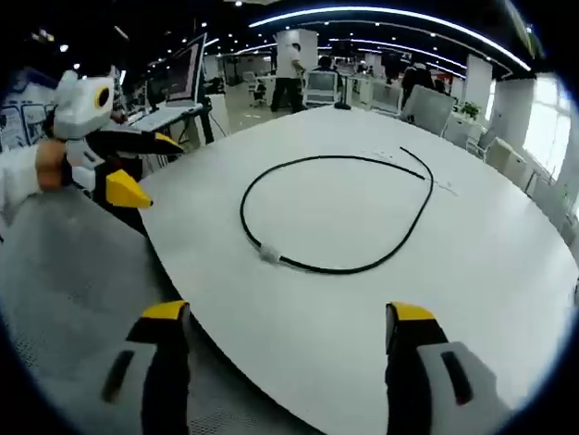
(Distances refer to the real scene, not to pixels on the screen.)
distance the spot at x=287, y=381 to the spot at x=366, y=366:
9.2 cm
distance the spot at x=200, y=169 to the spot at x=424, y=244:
59.1 cm
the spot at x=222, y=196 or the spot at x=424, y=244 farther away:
the spot at x=222, y=196
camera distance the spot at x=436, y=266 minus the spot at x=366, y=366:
8.8 cm
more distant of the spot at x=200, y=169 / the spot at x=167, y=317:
the spot at x=200, y=169
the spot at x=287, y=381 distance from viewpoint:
15.8 cm
